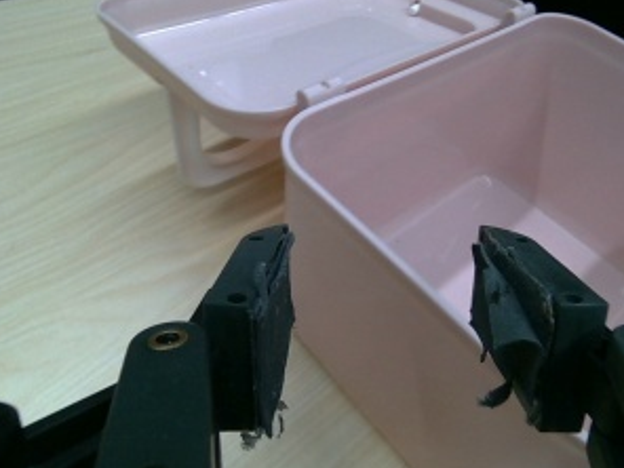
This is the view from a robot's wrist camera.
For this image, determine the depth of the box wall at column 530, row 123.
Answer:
0.30 m from the camera.
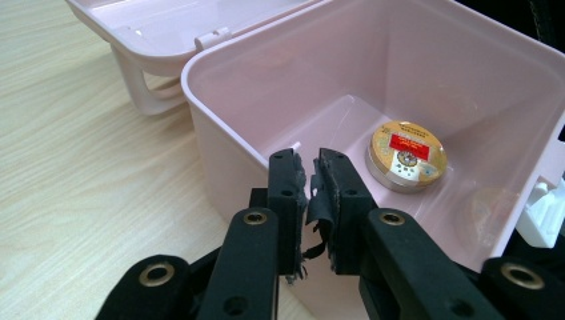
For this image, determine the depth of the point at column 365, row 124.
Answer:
0.31 m from the camera.
